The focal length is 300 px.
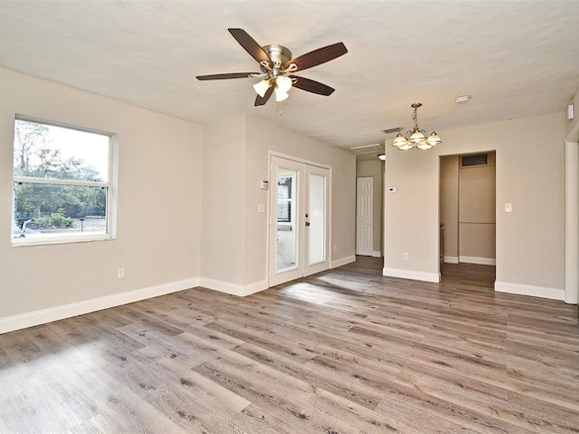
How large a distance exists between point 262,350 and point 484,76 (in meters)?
3.40

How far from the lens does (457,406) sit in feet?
5.99

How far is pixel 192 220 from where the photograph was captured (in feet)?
15.4

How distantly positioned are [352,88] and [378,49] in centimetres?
81

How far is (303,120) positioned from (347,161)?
2.44 metres

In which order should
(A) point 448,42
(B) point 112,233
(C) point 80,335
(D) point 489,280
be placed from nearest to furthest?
1. (A) point 448,42
2. (C) point 80,335
3. (B) point 112,233
4. (D) point 489,280

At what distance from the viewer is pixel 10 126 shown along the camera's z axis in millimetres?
2999

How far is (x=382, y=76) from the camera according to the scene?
2.97 metres

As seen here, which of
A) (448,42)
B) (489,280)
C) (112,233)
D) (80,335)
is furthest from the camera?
(489,280)

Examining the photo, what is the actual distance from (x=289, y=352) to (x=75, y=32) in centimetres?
309

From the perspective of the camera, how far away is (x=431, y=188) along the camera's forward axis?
198 inches

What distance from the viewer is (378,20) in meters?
2.10

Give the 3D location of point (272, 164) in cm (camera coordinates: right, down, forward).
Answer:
(-27, -82, 466)

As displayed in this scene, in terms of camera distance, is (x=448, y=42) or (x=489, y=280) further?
(x=489, y=280)

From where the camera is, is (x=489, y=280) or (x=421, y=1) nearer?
(x=421, y=1)

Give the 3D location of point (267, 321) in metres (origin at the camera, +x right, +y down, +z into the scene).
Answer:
(-0.24, 1.15, 3.26)

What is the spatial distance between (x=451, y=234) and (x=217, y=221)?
220 inches

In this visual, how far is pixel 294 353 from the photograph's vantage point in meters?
2.54

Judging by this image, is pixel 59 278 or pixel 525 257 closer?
pixel 59 278

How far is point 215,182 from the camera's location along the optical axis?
4595 millimetres

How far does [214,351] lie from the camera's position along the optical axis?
258 centimetres

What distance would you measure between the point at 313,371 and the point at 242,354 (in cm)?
64

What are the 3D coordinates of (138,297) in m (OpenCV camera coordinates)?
(-2.02, 1.08, 4.01)
